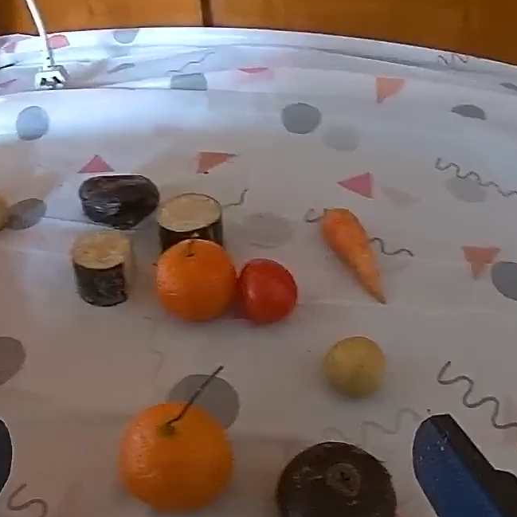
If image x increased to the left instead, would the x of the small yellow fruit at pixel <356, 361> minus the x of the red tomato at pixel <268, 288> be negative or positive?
negative
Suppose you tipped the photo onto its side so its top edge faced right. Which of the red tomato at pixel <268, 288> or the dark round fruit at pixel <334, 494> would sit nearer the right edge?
the red tomato
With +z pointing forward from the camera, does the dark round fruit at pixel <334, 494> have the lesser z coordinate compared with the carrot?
yes
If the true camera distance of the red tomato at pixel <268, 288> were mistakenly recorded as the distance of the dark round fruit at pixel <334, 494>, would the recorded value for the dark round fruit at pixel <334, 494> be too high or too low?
too high
